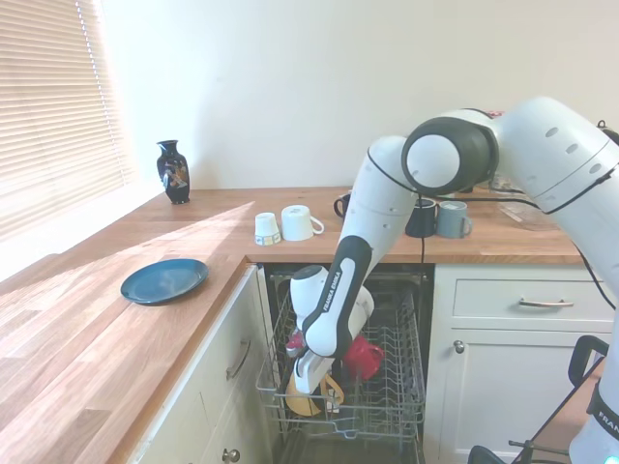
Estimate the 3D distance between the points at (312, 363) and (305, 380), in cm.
3.8
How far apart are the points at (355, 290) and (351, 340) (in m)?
0.109
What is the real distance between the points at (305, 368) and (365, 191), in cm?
40.8
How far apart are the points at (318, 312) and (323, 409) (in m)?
0.333
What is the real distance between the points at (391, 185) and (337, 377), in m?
0.568
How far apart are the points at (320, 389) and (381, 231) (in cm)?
44.5
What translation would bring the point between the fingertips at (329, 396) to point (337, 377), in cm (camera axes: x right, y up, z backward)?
2.0, 4.1, -1.9
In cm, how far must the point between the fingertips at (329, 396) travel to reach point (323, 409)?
5.1
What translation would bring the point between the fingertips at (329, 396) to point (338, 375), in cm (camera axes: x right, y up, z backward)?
2.5, 4.6, -1.8
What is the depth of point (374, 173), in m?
0.623
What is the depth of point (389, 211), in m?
0.634
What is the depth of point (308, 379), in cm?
81.7
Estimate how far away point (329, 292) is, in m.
0.680
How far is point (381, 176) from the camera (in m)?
0.616
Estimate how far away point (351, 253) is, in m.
0.645
